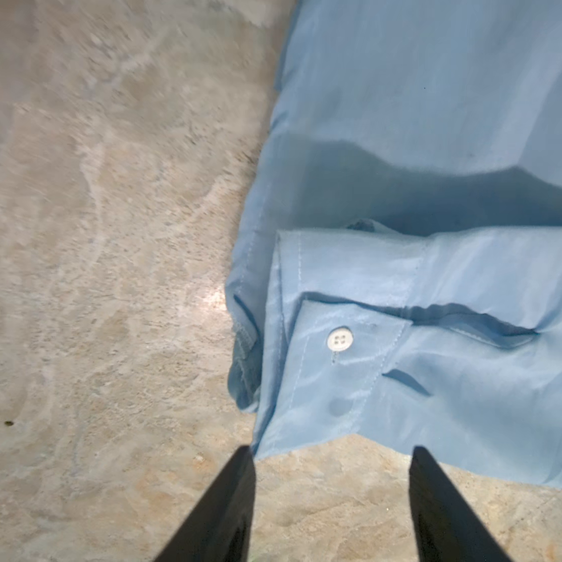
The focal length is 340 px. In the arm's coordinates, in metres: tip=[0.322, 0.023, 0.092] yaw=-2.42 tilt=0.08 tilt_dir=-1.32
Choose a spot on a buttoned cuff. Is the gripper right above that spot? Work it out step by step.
Buttoned cuff: pixel (338, 339)
Where the gripper would land: (322, 346)
Gap right in the picture ≈ 0.007 m
Gap up in the picture ≈ 0.002 m
Picture right, in the arm's axes = (cos(yaw), sin(yaw)) = (cos(-2.42), sin(-2.42)) = (-0.751, -0.661)
Picture up, in the arm's axes = (-sin(yaw), cos(yaw)) = (0.661, -0.751)
Move = gap right × picture right + gap up × picture up = 0.007 × (-0.751, -0.661) + 0.002 × (0.661, -0.751) = (-0.004, -0.006) m
Goal = tip + move = (0.322, 0.023) + (-0.004, -0.006) = (0.318, 0.017) m
Length of the move = √((-0.004)² + (-0.006)²) = 0.007 m
Lined up (within 0.02 m)? 0.007 < 0.02, so yes
